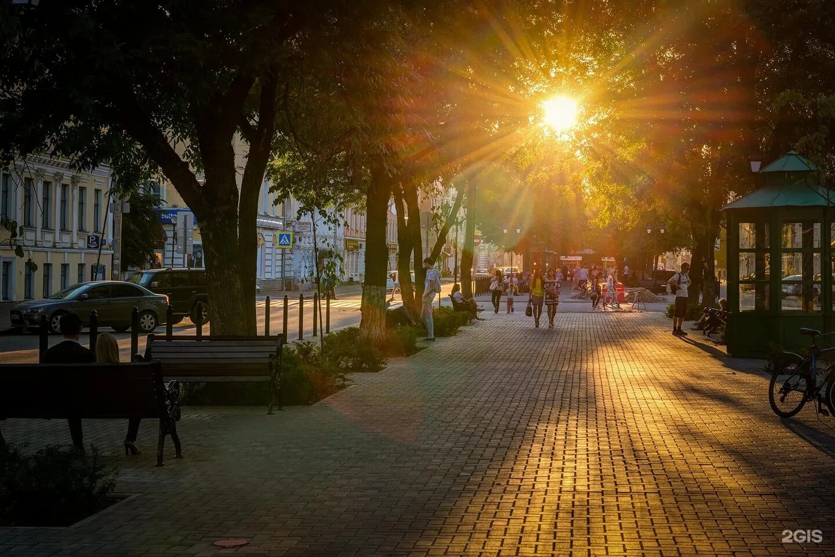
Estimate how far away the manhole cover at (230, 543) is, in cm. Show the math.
Endpoints: (212, 542), (248, 542)
Actual span ≈ 21.8 cm
Span in the image = 248 − 212 = 36 px
Focal length ≈ 1050 px
Distance = focal length × actual span / span in the image = 1050 × 21.8 / 36 = 635.8 cm
